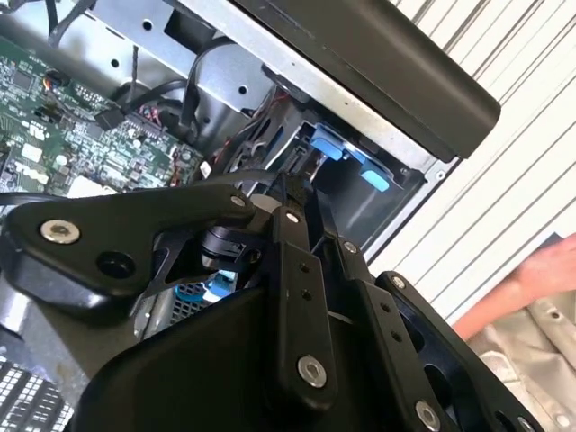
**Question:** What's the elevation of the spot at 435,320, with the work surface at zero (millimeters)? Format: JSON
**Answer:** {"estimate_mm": 247}

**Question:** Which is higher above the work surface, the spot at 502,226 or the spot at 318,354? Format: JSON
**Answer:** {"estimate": "spot at 318,354"}

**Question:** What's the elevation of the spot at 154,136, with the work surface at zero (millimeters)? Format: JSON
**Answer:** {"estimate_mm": 18}

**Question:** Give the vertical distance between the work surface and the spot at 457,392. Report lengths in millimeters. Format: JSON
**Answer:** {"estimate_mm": 267}

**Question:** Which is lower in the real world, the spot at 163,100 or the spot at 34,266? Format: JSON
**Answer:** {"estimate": "spot at 163,100"}

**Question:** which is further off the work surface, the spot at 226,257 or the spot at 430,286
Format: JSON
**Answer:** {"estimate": "spot at 226,257"}

